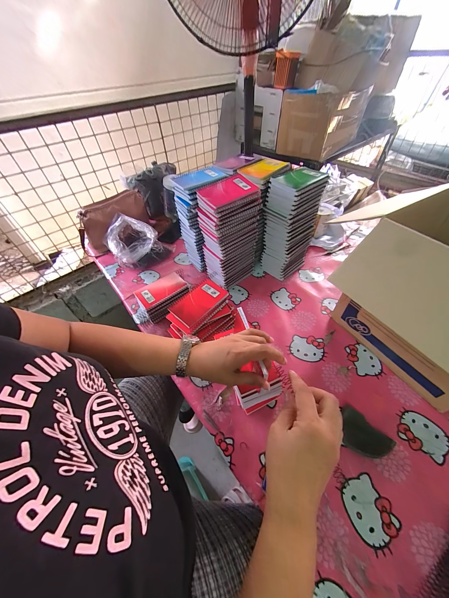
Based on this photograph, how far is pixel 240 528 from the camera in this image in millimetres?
389

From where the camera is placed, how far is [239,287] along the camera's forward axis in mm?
701

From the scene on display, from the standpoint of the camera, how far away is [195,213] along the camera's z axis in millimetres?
584

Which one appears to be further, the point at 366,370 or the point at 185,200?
the point at 185,200

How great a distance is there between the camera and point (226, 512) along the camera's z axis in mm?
414

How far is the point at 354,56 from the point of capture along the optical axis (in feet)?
2.599

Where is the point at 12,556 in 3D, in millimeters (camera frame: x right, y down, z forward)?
(-122, 148, 126)

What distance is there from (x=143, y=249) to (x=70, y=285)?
0.574 m

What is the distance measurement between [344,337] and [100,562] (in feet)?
1.886

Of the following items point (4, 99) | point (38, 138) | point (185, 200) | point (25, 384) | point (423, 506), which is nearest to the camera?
point (25, 384)

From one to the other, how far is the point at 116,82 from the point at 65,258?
1730mm

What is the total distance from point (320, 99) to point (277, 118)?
8.34 inches

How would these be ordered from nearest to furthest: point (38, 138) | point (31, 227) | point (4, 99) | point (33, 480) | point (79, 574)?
point (79, 574), point (33, 480), point (38, 138), point (31, 227), point (4, 99)

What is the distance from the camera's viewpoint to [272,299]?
0.662 metres

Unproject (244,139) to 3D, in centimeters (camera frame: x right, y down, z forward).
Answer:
(10.4, -84.4, 116.2)

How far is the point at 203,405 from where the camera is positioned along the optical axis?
469mm

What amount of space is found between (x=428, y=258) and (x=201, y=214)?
1.494 ft

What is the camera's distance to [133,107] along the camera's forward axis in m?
0.838

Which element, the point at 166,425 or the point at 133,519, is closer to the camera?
the point at 133,519

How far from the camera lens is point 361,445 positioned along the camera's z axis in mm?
396

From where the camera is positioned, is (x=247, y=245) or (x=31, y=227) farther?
(x=31, y=227)

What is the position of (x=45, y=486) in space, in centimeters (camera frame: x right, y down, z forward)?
(-13.3, 14.0, 16.3)

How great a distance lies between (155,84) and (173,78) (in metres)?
0.162
